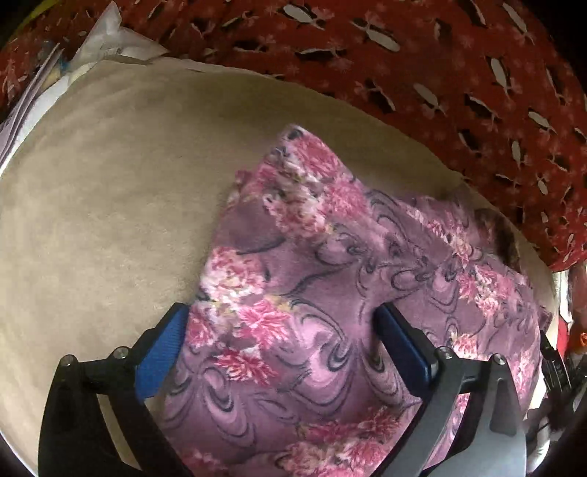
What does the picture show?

A gripper with two blue-padded fingers is over a crumpled purple cloth with pink flowers, lying on a beige surface beside a dark red patterned fabric.

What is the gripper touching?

It appears to be touching the crumpled floral cloth between its fingers.

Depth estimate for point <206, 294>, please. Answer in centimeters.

8.4

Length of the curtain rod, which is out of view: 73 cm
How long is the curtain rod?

73 cm

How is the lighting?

Fairly dim, darker toward the corners.

